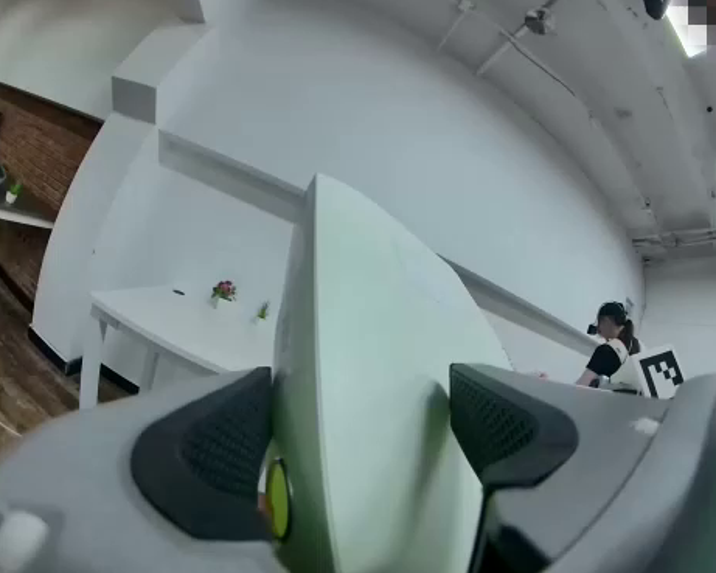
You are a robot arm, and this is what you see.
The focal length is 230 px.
**Find the distance between point (510, 154) and the camera.**
1.49 m

**Which has the lower depth value, point (499, 145) or point (243, 123)?**
point (243, 123)

**Work out which of point (483, 300) and point (410, 193) is closer to the camera.**
point (410, 193)

**How big is the depth gap between point (527, 350) and point (323, 64)?**
0.72 m

**Measure how far point (527, 350) and point (243, 123) are from each other.**
2.75 m

